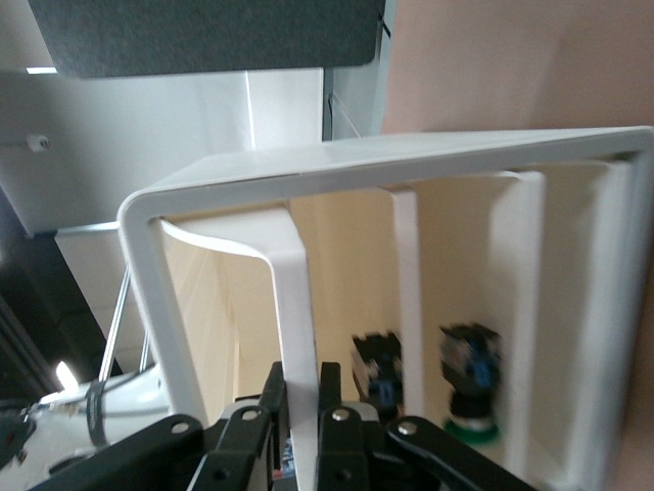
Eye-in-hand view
Input: Give me the depth of the surface at (563, 367). [cm] Round it.
Output: The camera is 29cm from the surface at (563, 367).
Input: Could you estimate how far the surface at (514, 43) is from the camera, in cm? Round it.
Output: The camera is 34cm from the surface at (514, 43).
Input: How far off is the surface at (566, 414) from whoever took this picture, in cm? Round it.
Output: Around 30cm.
Input: the depth at the green-capped button at pixel (468, 413), in cm? Round it.
Output: It's about 27cm away.
Input: distance camera the surface at (358, 169)
[cm] Round it.
Output: It's roughly 19cm from the lens.
Input: What is the distance between the camera and the surface at (202, 214), in cm? Round it.
Output: It's about 18cm away.
Input: the depth at the surface at (394, 432), in cm? Round it.
Output: The camera is 11cm from the surface at (394, 432).
Input: How far does the camera sit from the surface at (222, 356), in cm? Round it.
Output: It's roughly 29cm from the lens.
